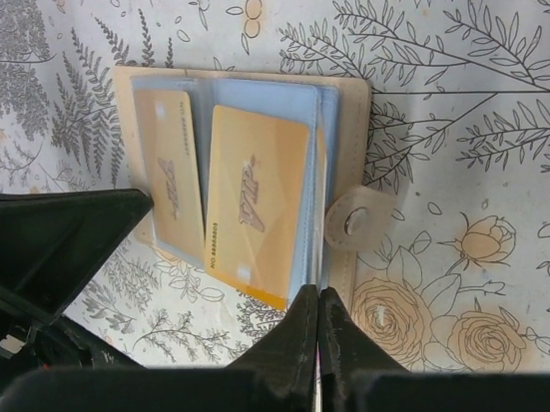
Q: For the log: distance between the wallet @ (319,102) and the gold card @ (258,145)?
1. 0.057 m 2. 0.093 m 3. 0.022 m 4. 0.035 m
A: 4
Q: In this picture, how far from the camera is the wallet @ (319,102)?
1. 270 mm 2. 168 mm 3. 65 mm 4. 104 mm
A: 2
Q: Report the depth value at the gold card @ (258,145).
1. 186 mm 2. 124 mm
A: 1
